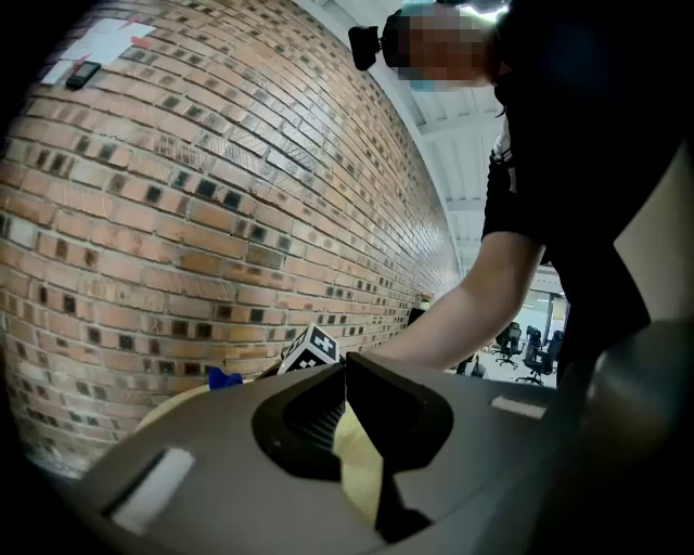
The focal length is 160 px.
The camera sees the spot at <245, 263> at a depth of 42.4 centimetres.
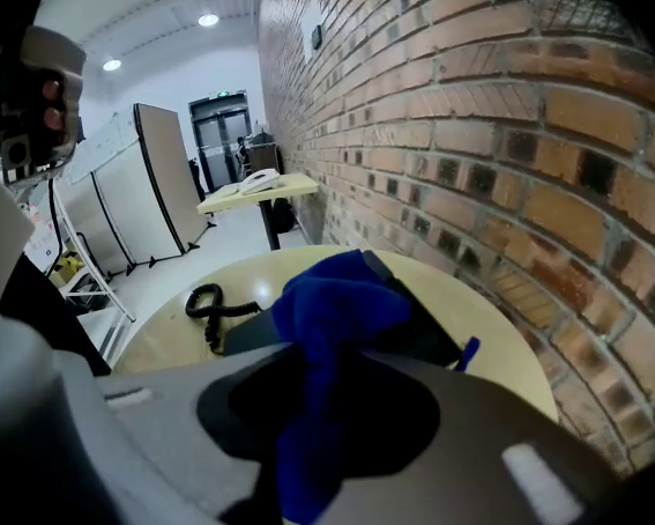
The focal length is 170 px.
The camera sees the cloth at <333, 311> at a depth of 10.6 centimetres.
